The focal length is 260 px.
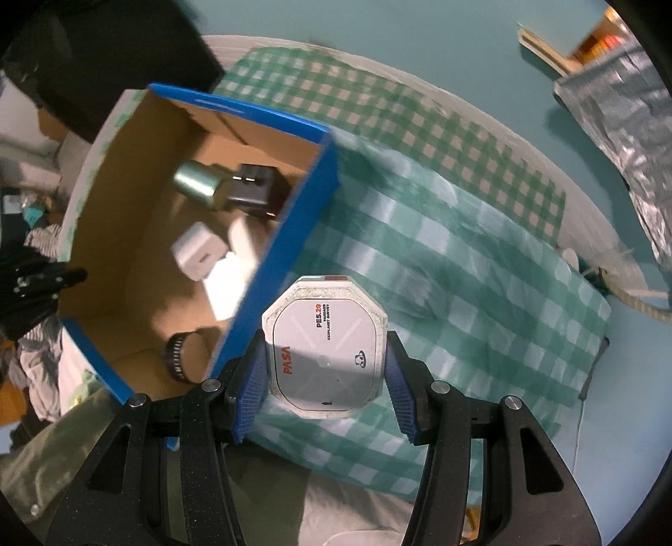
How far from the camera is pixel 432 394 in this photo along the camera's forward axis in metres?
0.072

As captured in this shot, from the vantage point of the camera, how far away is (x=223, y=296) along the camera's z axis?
0.820 ft

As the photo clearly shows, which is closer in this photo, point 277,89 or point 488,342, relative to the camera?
point 488,342

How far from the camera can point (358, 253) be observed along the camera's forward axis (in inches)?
10.50

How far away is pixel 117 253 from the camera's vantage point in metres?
0.265

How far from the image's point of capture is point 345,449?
264 mm

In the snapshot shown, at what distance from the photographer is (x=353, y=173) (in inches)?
10.50

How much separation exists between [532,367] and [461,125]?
619 millimetres

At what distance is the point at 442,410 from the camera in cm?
6.5

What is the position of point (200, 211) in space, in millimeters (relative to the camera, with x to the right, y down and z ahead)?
(-151, -74, 284)

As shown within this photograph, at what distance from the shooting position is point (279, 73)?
0.627 m

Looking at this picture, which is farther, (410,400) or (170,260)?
(170,260)

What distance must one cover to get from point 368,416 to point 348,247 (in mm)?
195

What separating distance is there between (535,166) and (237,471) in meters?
0.967

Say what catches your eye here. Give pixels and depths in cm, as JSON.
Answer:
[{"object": "white octagonal case", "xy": [324, 349], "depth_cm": 10.6}]

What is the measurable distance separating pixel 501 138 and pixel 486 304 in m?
0.591

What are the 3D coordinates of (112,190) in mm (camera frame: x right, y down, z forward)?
(-248, -95, 214)

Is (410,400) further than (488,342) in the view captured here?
No
